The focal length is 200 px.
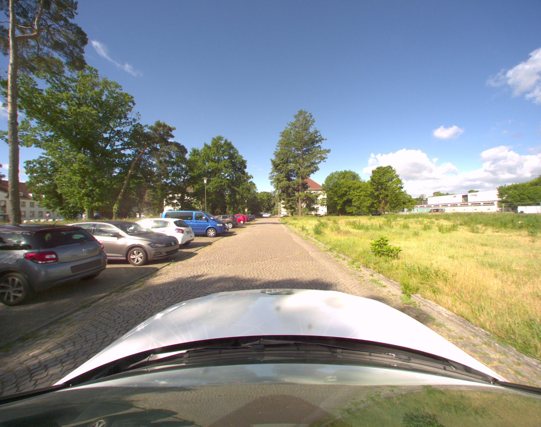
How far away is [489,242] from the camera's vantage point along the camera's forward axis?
8.76 meters

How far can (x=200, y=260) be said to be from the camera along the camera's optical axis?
281 inches

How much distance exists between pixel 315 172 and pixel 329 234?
5138 centimetres

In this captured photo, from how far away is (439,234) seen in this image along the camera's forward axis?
36.4 ft

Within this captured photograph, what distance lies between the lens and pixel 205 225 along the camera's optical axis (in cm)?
1480

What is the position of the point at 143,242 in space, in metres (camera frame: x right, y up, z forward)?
(-4.33, -0.99, 6.68)

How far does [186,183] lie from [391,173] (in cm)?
5093

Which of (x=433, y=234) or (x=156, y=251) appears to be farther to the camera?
(x=433, y=234)

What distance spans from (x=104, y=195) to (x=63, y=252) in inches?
1585

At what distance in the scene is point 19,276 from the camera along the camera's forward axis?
3810 mm

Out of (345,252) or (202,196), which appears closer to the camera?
(345,252)

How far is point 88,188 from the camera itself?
3425cm

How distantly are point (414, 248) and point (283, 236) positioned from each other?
7.77 metres

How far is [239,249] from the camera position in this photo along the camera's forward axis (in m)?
8.69

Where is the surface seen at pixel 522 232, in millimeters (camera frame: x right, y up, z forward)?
(13502, -1112, 10995)

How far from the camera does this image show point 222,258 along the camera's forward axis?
725cm

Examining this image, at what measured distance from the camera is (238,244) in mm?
10262

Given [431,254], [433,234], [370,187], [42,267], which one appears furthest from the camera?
[370,187]

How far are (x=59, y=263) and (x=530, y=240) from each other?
16350mm

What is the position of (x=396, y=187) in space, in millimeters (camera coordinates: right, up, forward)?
(24874, 4933, 41073)

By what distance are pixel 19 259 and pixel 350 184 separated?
201 feet

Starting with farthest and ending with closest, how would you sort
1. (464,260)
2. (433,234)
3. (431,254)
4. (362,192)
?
(362,192), (433,234), (431,254), (464,260)
